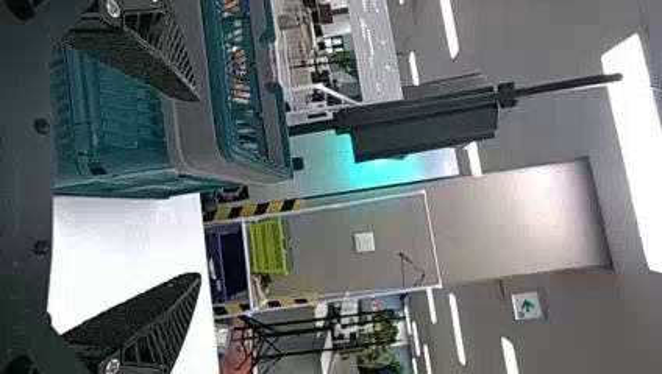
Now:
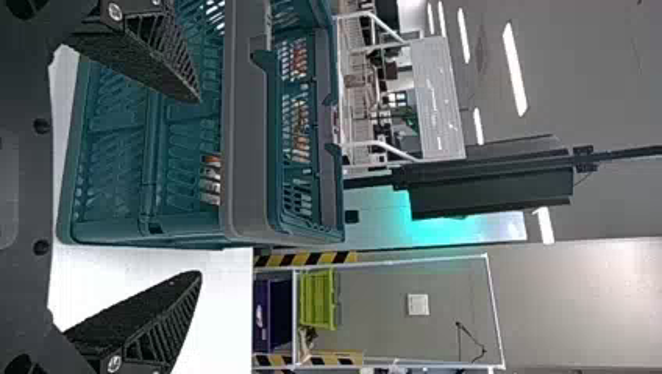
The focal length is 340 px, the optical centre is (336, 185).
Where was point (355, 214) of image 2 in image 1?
[300, 161]
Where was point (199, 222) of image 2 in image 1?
[145, 158]
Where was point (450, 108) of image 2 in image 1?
[387, 49]
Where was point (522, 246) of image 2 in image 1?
[455, 181]
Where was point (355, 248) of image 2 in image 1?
[301, 195]
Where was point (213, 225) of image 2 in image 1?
[160, 161]
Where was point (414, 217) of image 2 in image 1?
[357, 160]
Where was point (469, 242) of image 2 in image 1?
[408, 181]
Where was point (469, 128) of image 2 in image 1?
[405, 71]
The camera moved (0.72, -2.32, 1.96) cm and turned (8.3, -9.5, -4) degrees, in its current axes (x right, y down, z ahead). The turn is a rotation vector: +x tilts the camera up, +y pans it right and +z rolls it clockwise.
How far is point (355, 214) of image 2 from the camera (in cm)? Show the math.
Same point in image 1: (300, 161)
Lens distortion: small
With the camera's turn undone = (300, 161) rotated by (-8.3, 9.5, 4) degrees = (357, 210)
Shift in y = 210 − 214 = -4 px, too small to triangulate
Depth by eye ≈ 184.8 cm
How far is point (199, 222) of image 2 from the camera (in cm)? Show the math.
Same point in image 1: (145, 158)
Lens distortion: small
With the camera's turn undone = (145, 158) rotated by (-8.3, 9.5, 4) degrees = (214, 197)
Shift in y = 197 − 222 = -25 px
Pixels from centre = 197 − 185 = 12 px
Depth = (focal length × move down − pixels from centre × move ahead) ÷ shift = (340 × (-2.32) − 12 × 1.96) ÷ (-25) = (-788.8 − 23.52) ÷ (-25) = -812.32 ÷ (-25) = 32.5 cm
